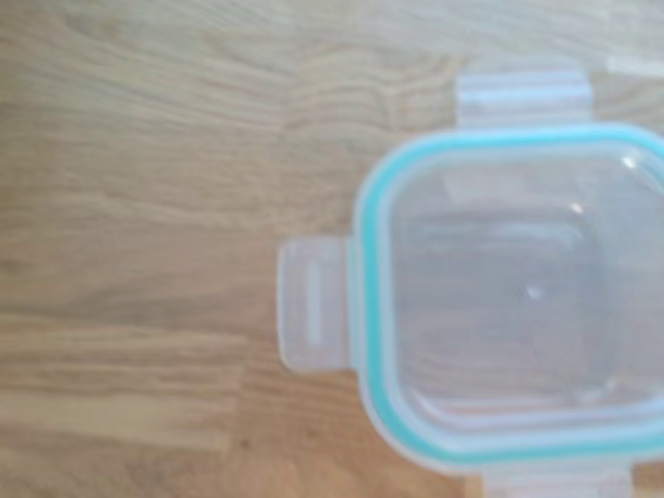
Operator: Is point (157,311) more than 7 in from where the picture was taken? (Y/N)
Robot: Y
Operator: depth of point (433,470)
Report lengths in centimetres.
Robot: 26.1 cm
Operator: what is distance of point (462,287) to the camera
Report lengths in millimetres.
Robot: 277 mm
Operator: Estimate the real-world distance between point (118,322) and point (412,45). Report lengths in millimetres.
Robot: 187 mm
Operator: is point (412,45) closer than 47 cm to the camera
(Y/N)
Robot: Y
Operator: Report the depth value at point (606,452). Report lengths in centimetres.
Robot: 26.4 cm
